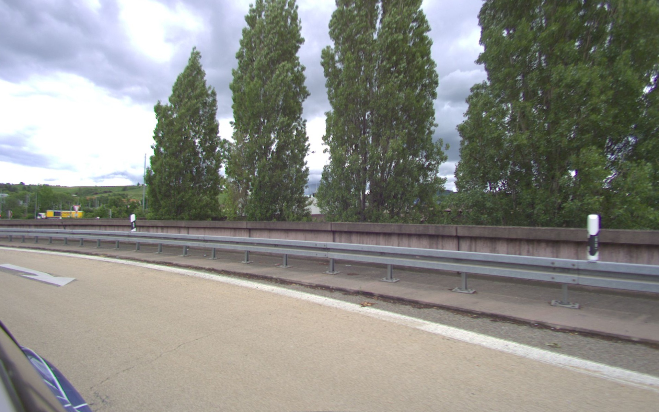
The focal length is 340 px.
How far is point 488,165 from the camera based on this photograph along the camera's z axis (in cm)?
1229

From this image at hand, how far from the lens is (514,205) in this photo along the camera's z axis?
1360 cm

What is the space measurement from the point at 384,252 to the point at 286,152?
18147 millimetres

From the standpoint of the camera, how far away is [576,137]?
1006 cm

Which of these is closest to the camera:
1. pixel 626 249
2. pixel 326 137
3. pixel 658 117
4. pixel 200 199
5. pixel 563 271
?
pixel 563 271

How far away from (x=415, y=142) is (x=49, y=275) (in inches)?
644

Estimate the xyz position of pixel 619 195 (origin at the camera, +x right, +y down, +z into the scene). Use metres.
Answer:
(8.32, -0.25, 9.66)

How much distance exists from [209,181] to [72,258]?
696 inches

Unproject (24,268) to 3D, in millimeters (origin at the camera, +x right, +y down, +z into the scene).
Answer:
(-8021, 1650, 9154)

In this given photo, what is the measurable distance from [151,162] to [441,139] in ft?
74.9

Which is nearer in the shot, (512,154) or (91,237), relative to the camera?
(512,154)

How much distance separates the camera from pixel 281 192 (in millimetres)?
22666

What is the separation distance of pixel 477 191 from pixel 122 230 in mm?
14763

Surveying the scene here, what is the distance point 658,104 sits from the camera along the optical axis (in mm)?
10071

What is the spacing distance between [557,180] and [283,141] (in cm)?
1567

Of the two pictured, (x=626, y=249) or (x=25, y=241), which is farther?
(x=25, y=241)

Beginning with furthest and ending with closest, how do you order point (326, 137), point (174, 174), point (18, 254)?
1. point (174, 174)
2. point (326, 137)
3. point (18, 254)

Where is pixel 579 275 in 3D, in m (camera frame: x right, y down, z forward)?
(3.15, 0.84, 4.22)

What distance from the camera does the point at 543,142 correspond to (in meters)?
10.3

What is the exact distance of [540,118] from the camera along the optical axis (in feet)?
35.6

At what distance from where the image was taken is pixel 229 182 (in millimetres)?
24260

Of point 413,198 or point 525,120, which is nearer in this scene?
point 525,120

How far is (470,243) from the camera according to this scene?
6339 mm
